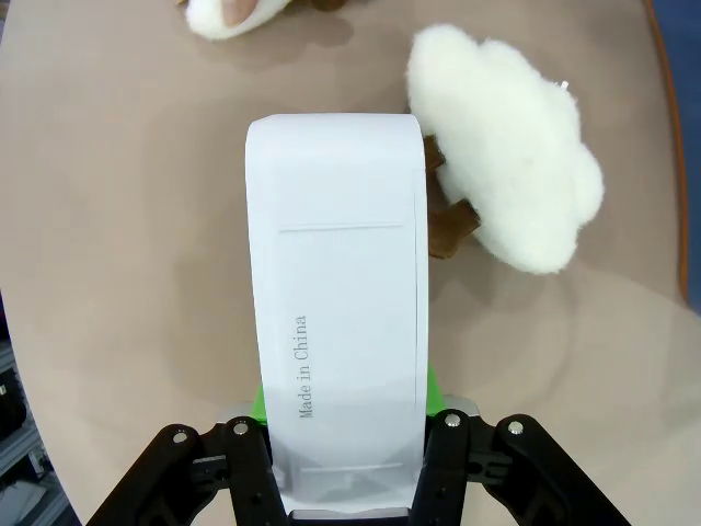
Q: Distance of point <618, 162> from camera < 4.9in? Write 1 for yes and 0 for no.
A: 0
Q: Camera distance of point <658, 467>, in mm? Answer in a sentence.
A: The distance from the camera to point <658, 467> is 201mm.
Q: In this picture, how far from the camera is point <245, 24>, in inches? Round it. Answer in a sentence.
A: Point <245, 24> appears at a camera distance of 6in.
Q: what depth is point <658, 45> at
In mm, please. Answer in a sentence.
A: Relative to the camera, point <658, 45> sits at a depth of 155mm.
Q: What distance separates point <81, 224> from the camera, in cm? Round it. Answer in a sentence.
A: From the viewpoint of this photo, point <81, 224> is 17cm away.
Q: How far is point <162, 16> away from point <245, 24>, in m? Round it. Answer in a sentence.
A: The Euclidean distance from point <162, 16> to point <245, 24> measures 0.05m.
